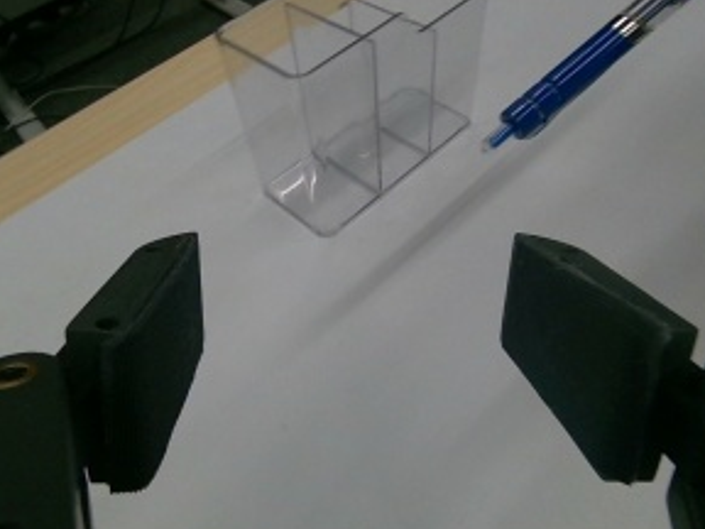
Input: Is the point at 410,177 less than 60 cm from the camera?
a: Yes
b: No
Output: a
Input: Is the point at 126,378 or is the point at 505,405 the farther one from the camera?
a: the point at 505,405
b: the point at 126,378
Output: a
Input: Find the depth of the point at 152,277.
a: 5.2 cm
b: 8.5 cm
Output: b
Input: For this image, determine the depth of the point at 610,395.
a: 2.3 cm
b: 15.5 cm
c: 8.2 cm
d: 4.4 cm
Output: c
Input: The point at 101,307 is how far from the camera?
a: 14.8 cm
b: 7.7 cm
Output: b
